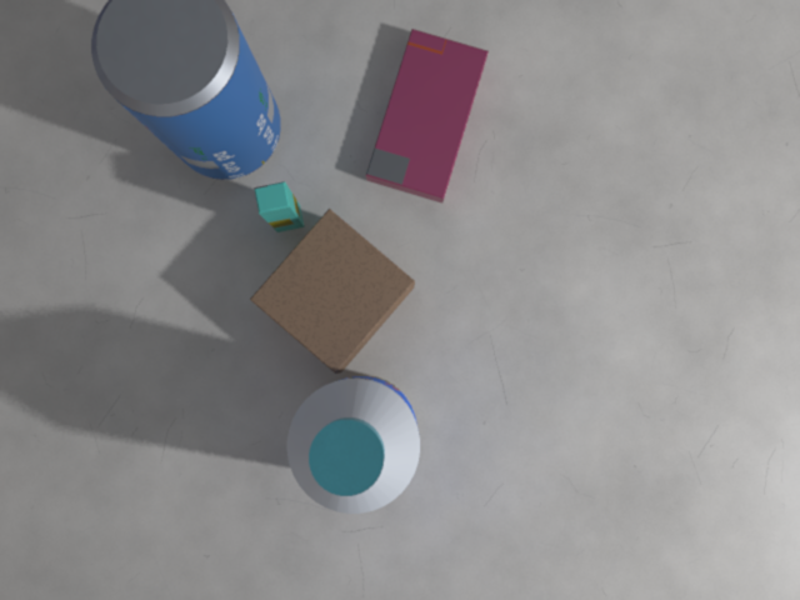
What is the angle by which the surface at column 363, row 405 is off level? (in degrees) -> 58°
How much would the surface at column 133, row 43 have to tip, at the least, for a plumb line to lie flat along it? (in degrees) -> 90°
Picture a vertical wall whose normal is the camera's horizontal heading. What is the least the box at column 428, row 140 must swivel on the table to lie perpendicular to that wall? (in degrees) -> 19°
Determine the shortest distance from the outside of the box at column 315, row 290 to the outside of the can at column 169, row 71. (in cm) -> 5.4 cm
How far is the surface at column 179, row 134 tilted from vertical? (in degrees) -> 0°
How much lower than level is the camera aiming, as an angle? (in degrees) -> 85°
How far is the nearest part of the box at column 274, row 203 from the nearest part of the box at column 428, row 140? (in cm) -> 4.2 cm
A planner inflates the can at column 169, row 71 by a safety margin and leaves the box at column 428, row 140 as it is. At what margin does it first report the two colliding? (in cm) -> 5.7 cm
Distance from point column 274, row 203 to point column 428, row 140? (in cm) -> 10.4 cm
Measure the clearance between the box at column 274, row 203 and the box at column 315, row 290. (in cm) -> 1.2 cm
